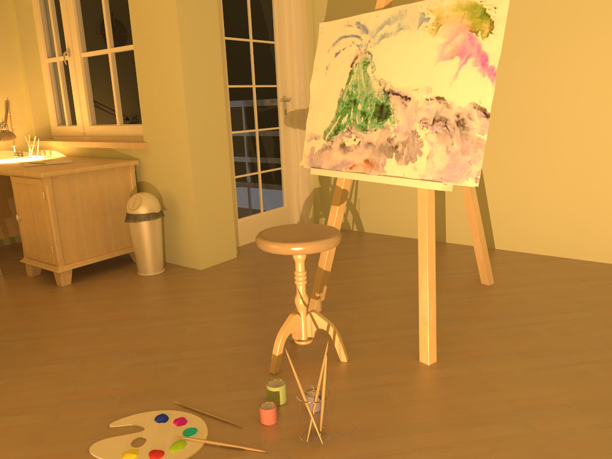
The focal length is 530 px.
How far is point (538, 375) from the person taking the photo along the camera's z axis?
6.69ft

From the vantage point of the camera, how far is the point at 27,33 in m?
4.35

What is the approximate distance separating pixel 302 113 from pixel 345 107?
6.35 ft

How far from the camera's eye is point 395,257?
11.9 ft

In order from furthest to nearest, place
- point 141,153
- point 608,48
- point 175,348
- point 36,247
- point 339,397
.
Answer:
point 141,153
point 36,247
point 608,48
point 175,348
point 339,397

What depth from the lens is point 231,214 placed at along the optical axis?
3708mm

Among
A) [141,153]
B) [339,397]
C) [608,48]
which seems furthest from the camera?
[141,153]

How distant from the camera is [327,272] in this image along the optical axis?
2.69 meters

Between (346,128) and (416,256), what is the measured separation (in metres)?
1.45

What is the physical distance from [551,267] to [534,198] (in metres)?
0.49

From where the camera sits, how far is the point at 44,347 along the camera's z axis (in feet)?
8.11

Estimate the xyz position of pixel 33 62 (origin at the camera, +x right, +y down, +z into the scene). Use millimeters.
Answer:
(-2267, -1388, 4405)

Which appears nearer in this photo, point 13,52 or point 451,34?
point 451,34

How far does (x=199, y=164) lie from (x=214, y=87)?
513 mm

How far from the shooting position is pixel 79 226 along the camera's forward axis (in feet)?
11.1

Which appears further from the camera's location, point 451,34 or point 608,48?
point 608,48

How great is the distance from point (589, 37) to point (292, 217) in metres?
2.52

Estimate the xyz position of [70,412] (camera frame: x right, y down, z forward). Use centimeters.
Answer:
(-86, 67, 193)

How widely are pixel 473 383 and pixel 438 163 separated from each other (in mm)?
847

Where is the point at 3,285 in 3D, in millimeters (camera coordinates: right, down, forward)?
(-1941, 358, 3398)

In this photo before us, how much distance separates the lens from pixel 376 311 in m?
2.72

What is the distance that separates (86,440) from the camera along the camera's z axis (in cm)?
176
